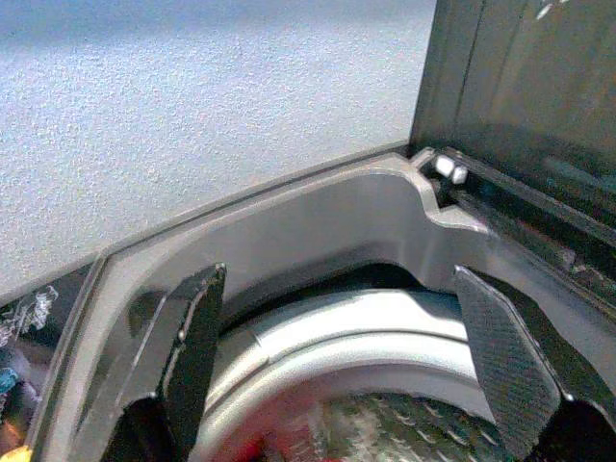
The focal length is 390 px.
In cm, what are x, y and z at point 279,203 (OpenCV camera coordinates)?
(-2.3, -1.9, 32.0)

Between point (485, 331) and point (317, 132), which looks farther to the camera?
point (317, 132)

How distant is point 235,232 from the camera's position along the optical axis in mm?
312

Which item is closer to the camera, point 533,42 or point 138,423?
point 138,423

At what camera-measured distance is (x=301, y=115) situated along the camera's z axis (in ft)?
1.557

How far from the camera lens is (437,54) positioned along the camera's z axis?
0.319 meters

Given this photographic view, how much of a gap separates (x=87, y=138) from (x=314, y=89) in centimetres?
25.1

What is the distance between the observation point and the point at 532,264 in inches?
10.34

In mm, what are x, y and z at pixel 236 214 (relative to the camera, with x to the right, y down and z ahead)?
(-58, -10, 315)

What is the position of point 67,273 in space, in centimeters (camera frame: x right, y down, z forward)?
(-17.1, 3.4, 27.7)

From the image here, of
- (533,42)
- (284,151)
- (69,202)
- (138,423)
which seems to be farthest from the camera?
(284,151)

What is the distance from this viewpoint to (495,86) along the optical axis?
11.20 inches

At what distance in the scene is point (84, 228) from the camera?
1.368ft

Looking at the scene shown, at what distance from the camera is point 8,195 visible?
0.371 metres

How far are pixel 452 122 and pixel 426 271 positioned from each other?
0.129 m

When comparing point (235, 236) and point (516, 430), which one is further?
point (235, 236)

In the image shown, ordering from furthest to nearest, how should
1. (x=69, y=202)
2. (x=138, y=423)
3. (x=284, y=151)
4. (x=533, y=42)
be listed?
(x=284, y=151) → (x=69, y=202) → (x=533, y=42) → (x=138, y=423)

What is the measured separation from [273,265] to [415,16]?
36.3 centimetres

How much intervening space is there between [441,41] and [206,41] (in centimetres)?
22.3

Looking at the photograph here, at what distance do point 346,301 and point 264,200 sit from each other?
13.2cm

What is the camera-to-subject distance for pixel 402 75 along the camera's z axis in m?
0.511

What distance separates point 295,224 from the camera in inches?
12.99

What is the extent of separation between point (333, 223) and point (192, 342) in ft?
0.866
